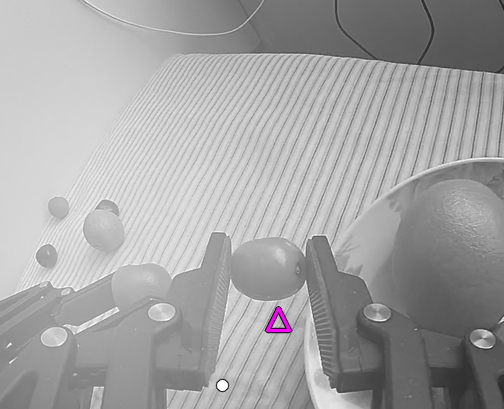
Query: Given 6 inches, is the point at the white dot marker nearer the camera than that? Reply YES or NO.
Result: NO.
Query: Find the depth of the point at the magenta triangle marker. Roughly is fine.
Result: Estimated at 9 inches.
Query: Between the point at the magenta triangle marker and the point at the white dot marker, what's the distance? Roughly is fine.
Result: roughly 2 inches
